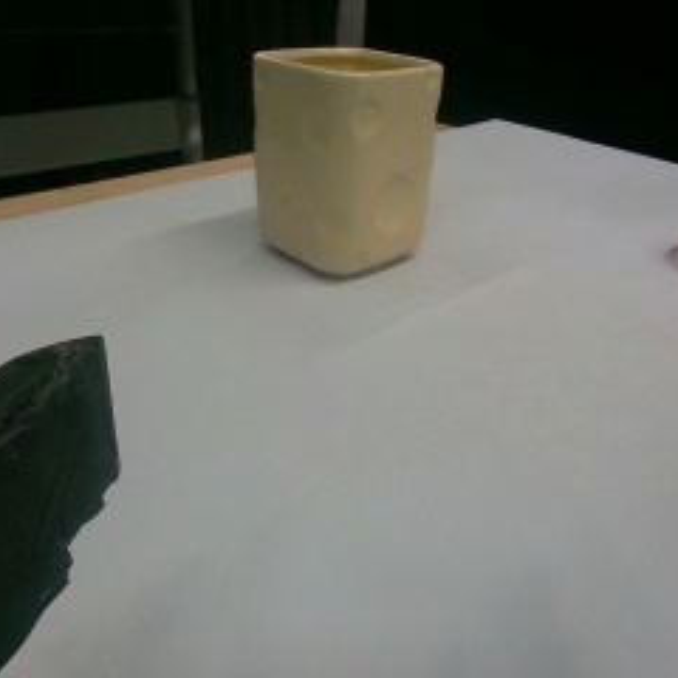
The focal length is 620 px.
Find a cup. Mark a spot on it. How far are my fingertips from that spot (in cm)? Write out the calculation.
Where the fingertips would meet: pixel (411, 380), depth ≈ 11.4 cm
Cup: pixel (343, 97), depth ≈ 29.1 cm
Ahead = object depth − fingertip depth = 29.1 − 11.4 = 17.7 cm
Right of the fingertips ≈ -1.7 cm
Down from the fingertips ≈ -12.3 cm
Straight-line distance = √(ahead² + right² + down²) = √(17.7² + (-1.7)² + (-12.3)²) = 21.6 cm
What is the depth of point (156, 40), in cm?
176.2
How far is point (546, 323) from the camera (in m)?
0.320
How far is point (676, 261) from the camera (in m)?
0.400
